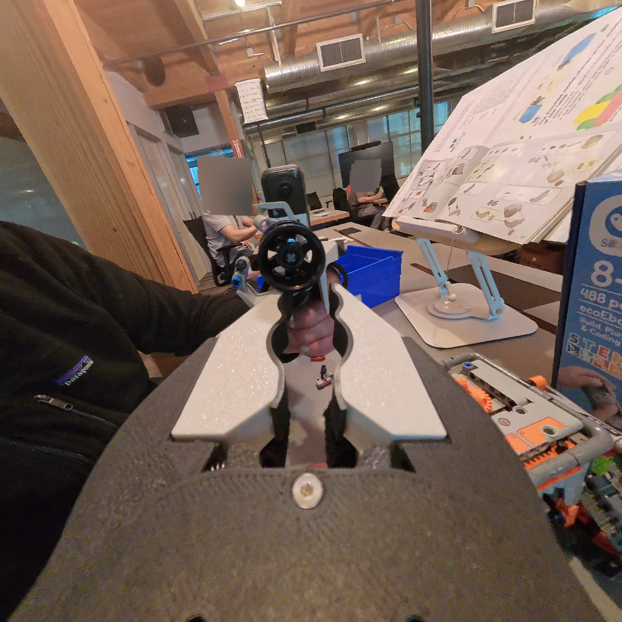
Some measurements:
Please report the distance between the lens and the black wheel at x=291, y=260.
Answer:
11.8 centimeters
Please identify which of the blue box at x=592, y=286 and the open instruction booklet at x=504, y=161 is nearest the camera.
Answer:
The blue box
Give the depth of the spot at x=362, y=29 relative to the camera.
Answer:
371.6 centimeters
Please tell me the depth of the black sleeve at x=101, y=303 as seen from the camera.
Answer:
37.3 centimeters
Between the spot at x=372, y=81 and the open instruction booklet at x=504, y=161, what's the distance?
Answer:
592.5 centimeters
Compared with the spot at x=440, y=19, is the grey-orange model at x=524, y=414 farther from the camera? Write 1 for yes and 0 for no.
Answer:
0
